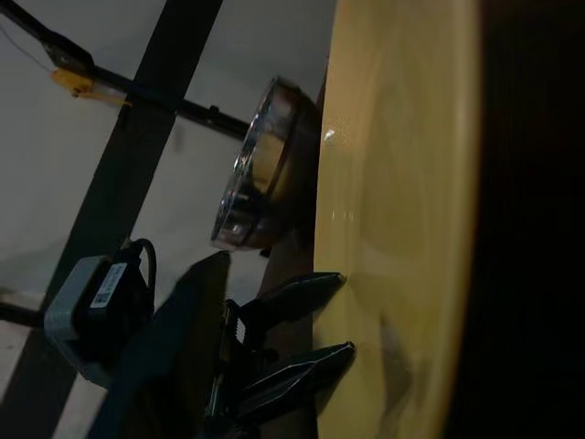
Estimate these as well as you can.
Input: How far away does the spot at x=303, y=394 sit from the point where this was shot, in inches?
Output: 6.6 in
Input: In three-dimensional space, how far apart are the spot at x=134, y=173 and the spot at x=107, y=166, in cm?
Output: 5.8 cm
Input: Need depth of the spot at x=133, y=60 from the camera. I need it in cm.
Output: 77.7 cm
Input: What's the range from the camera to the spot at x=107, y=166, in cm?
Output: 79.4 cm
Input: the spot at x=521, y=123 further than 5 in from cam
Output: No
